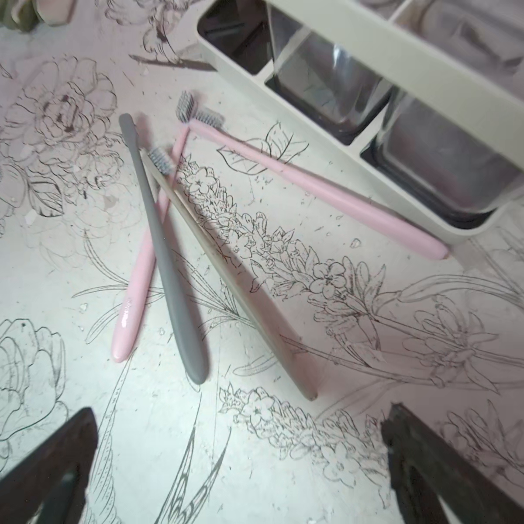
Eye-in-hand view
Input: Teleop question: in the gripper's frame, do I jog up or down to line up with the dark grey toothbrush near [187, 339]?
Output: You'd move down.
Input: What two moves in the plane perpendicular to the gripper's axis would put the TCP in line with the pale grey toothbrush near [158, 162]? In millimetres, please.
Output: The gripper should go 58 mm left and 52 mm up.
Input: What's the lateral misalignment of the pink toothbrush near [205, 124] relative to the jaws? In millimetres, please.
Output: My estimate is 27 mm left.
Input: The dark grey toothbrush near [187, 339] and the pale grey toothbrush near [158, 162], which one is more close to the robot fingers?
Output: It would be the dark grey toothbrush.
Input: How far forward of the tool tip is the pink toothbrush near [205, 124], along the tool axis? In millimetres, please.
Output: I'd say 164 mm.
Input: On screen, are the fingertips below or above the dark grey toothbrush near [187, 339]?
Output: The fingertips appear below the dark grey toothbrush near [187, 339] in the picture.
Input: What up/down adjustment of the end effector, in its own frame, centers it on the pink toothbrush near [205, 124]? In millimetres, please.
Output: About 73 mm up.
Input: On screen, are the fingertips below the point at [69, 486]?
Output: No.
